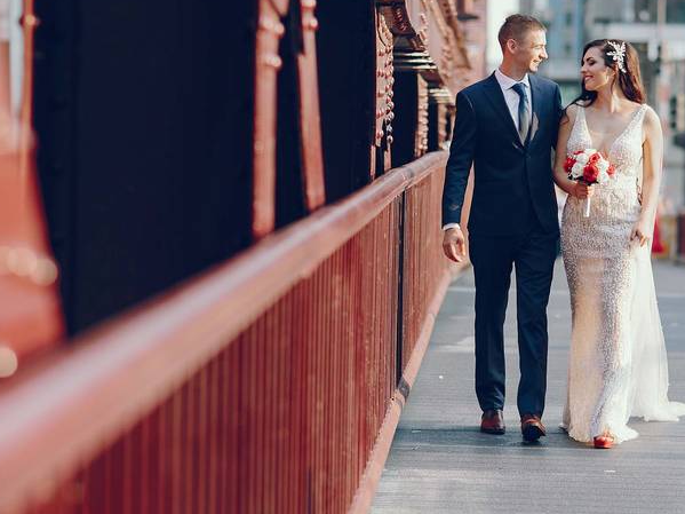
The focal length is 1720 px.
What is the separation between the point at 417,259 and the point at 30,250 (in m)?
7.54

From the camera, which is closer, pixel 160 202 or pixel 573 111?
pixel 160 202

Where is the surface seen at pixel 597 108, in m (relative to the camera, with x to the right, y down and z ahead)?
(1.16, -0.68, 7.86)

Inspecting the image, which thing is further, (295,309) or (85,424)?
(295,309)

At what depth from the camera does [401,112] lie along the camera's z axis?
14.3 metres

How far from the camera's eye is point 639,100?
7.94 metres

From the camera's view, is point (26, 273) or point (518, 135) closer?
point (26, 273)

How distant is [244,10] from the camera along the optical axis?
180 inches

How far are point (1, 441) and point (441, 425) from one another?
6.86 m

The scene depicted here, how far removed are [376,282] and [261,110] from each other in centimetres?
210

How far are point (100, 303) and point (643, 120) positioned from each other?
148 inches

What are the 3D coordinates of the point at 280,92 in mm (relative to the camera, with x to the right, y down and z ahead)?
(-191, -509, 5341)

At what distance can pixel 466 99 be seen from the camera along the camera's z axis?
7.78 meters

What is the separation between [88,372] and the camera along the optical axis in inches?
68.9

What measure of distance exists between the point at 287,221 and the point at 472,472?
6.01 ft

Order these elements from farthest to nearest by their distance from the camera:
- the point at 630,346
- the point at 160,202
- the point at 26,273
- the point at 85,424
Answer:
the point at 630,346 → the point at 160,202 → the point at 26,273 → the point at 85,424

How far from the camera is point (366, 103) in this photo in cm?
815

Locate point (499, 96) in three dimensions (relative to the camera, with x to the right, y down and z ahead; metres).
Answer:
(0.70, -0.72, 7.75)

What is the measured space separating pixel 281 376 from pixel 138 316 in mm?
1574

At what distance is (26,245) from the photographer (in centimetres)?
233

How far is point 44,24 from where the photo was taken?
4669 mm

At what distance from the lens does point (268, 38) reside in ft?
14.1

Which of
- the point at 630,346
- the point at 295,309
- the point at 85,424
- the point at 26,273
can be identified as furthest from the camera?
the point at 630,346
